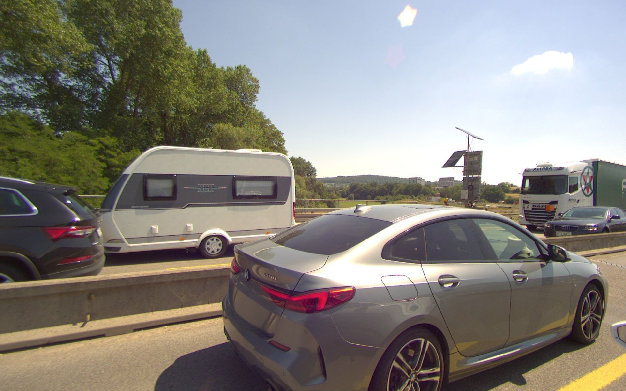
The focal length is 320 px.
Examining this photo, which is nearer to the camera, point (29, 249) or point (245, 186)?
point (29, 249)

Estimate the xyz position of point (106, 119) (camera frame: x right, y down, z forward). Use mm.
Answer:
(-22837, -8294, 35124)

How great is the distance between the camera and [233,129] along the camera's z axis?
39543 mm

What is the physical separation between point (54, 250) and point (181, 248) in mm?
4711

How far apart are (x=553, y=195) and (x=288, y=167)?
15678 millimetres

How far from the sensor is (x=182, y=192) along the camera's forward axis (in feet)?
23.7

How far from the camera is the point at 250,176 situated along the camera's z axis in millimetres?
7987

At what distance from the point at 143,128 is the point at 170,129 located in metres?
4.92

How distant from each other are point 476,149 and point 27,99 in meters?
41.5

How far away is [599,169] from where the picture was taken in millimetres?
18346

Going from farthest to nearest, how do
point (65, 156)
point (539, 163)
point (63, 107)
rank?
point (63, 107) > point (65, 156) > point (539, 163)

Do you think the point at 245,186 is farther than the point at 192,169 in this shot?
Yes

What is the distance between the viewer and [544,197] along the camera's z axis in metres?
17.3

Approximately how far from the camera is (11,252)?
3497mm

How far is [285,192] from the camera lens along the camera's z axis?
8.53 metres

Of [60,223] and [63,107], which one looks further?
[63,107]

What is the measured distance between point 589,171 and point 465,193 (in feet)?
22.4

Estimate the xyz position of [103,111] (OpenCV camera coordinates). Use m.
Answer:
(-22.85, -8.99, 34.62)

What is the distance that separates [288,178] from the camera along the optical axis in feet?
28.0

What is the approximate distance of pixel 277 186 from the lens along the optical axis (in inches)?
335

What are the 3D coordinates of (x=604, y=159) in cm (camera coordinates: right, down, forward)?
(1670, -212, 1855)

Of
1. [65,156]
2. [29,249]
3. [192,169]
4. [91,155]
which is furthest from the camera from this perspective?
[91,155]

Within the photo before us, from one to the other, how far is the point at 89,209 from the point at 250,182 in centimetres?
422
